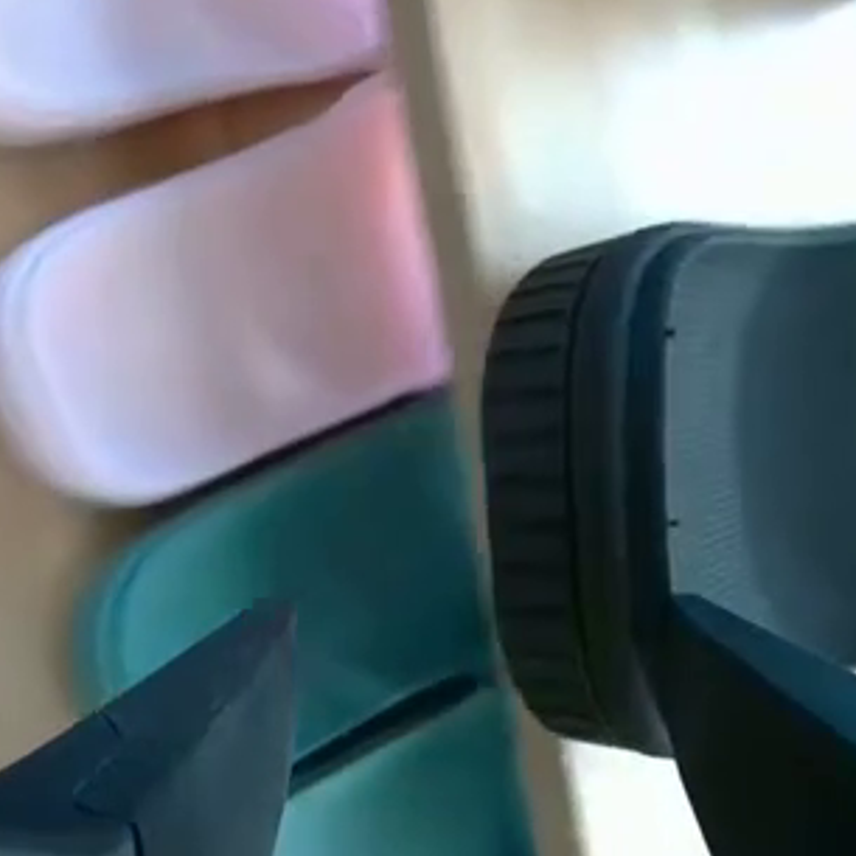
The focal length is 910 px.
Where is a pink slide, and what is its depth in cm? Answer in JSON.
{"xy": [209, 318], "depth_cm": 25.3}
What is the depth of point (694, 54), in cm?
20.0
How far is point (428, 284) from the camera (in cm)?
30.8
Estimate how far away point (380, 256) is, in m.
0.29
